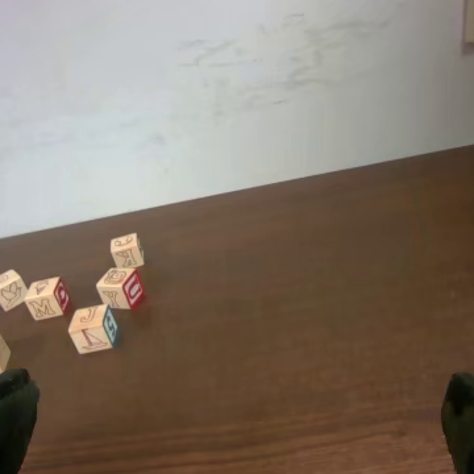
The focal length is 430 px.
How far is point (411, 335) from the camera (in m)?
0.326
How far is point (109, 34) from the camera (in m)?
0.519
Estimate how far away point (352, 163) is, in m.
0.622
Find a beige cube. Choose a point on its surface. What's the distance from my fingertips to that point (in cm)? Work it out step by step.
Where the fingertips would meet: at (236, 392), depth ≈ 9.5 cm
Beige cube: at (8, 289), depth ≈ 45.8 cm
Ahead = object depth − fingertip depth = 45.8 − 9.5 = 36.3 cm
Right of the fingertips ≈ -24.6 cm
Down from the fingertips ≈ 2.3 cm
Total distance = √(ahead² + right² + down²) = √(36.3² + (-24.6)² + 2.3²) = 43.9 cm
